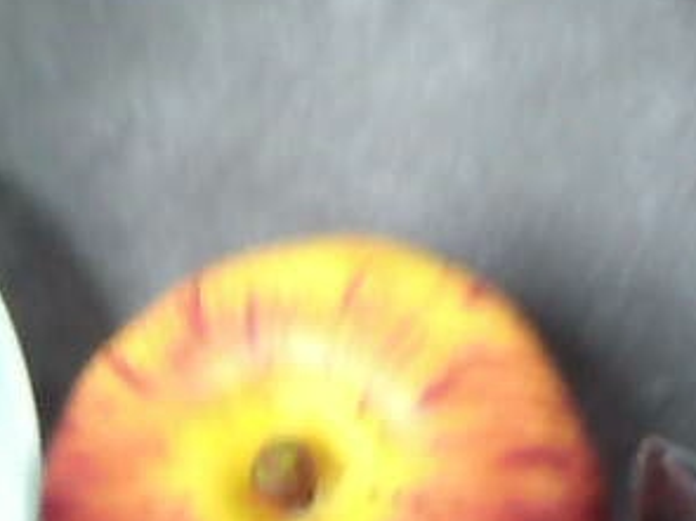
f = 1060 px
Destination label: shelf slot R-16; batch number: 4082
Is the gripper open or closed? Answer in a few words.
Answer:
Can't tell from this view
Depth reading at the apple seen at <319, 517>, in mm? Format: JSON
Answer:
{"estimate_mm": 114}
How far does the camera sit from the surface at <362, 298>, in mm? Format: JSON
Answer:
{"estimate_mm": 121}
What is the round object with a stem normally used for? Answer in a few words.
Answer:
Eating as food
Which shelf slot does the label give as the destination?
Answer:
The label gives shelf slot R-16 as the destination.
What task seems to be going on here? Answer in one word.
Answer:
Grasping
